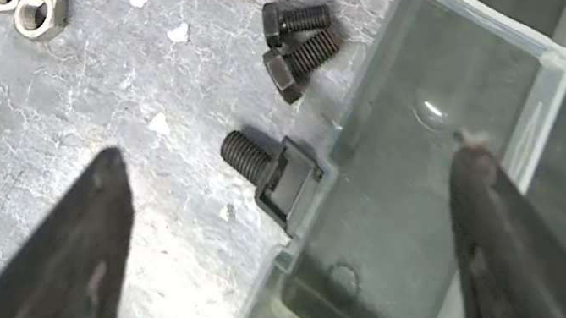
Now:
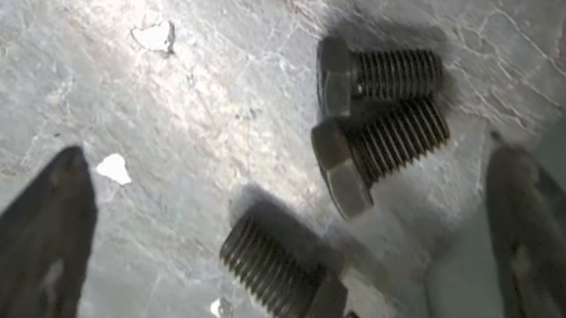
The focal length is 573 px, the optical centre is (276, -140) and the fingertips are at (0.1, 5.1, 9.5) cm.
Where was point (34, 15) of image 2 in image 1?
[114, 35]
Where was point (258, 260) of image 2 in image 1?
[241, 152]
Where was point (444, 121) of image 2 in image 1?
[335, 43]
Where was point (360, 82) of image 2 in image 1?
[286, 23]
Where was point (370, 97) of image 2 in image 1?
[293, 31]
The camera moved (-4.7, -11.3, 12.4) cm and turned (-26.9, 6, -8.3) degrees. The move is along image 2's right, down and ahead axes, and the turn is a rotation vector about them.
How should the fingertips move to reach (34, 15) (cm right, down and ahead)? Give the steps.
Match in image 1: (114, 35)
Lens distortion: small
Without the rotation = (114, 35) rotated by (26.9, -6, 8.3) degrees = (46, -268)
Parallax in y = -268 − 15 = -283 px
Pixels from centre = -268 − (-140) = -128 px
Depth = (focal length × move down − pixels from centre × move ahead) ÷ parallax = (573 × (-11.3) − (-128) × 12.4) ÷ (-283) = (-6474.9 − (-1587.2)) ÷ (-283) = -4887.7 ÷ (-283) = 17.3 cm
Right of the camera ≈ -7.3 cm
Down from the camera ≈ 4.4 cm
From the fingertips = (right, down, depth) − fingertips = (-7.3, 4.4, 17.3) − (0.1, 5.1, 9.5) = (-7.4, -0.7, 7.8) cm
Between the fingers? no
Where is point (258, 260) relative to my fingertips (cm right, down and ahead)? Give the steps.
Match in image 1: (241, 152)
Lens distortion: small
Without the rotation = (241, 152) rotated by (26.9, -6, 8.3) degrees = (167, -148)
Parallax in y = -148 − 260 = -408 px
Pixels from centre = -148 − (-140) = -8 px
Depth = (focal length × move down − pixels from centre × move ahead) ÷ parallax = (573 × (-11.3) − (-8) × 12.4) ÷ (-408) = (-6474.9 − (-99.2)) ÷ (-408) = -6375.7 ÷ (-408) = 15.6 cm
Right of the camera ≈ -0.5 cm
Down from the camera ≈ 10.2 cm
From the fingertips = (right, down, depth) − fingertips = (-0.5, 10.2, 15.6) − (0.1, 5.1, 9.5) = (-0.6, 5.1, 6.1) cm
Between the fingers? no
